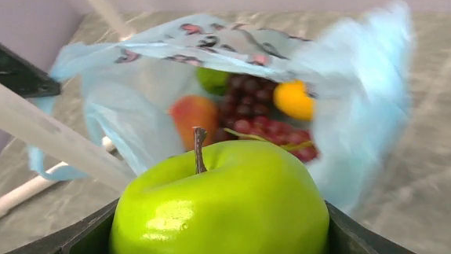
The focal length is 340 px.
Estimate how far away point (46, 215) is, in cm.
57.1
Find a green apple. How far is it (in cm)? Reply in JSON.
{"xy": [220, 241], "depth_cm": 9.2}
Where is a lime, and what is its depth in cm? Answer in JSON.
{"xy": [213, 80], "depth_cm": 47.4}
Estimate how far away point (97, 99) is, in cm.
34.2
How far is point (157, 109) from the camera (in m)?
0.380
